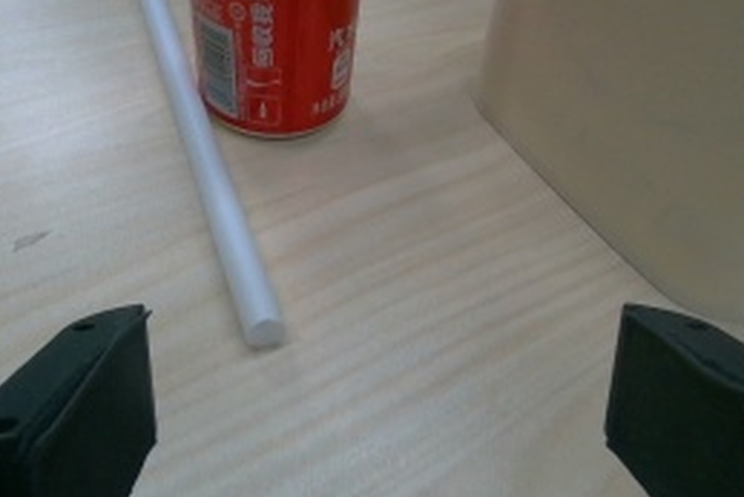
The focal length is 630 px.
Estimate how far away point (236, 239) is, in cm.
19.1
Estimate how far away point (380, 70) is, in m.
0.261
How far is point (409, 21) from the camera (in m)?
0.284
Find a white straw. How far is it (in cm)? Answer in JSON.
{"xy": [248, 282], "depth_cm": 18.0}
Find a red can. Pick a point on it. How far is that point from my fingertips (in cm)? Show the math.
Where the fingertips would meet: pixel (389, 340), depth ~ 11.4 cm
Red can: pixel (274, 1), depth ~ 18.4 cm
Forward = object depth - fingertip depth = 18.4 - 11.4 = 7.0 cm
Right of the fingertips ~ -2.8 cm
Down from the fingertips ~ -9.6 cm
Distance = sqrt(forward**2 + right**2 + down**2) = sqrt(7.0**2 + (-2.8)**2 + (-9.6)**2) = 12.2 cm
